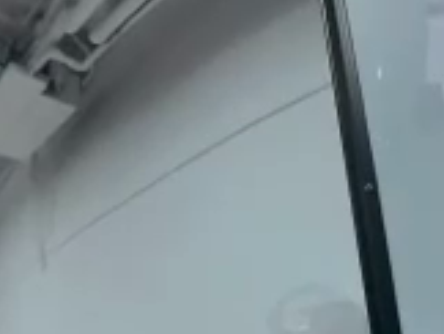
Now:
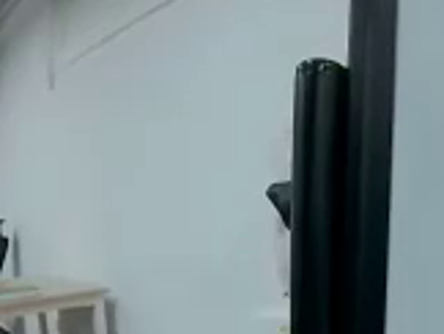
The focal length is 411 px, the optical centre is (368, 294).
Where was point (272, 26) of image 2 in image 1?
[242, 209]
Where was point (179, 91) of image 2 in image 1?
[170, 269]
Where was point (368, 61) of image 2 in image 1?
out of view
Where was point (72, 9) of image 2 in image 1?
[57, 194]
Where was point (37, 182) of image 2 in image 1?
out of view
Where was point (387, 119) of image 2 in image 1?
out of view
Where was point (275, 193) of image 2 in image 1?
out of view
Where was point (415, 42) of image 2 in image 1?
out of view
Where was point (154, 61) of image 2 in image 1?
[143, 242]
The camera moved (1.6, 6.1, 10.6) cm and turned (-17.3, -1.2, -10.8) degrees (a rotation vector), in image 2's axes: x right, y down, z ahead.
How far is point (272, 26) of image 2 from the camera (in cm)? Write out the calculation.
Match in image 1: (242, 209)
Lens distortion: too large to triangulate
Depth by eye ~ 131.3 cm
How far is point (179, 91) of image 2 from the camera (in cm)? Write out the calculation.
Match in image 1: (170, 269)
Lens distortion: too large to triangulate
Depth by eye ~ 157.2 cm
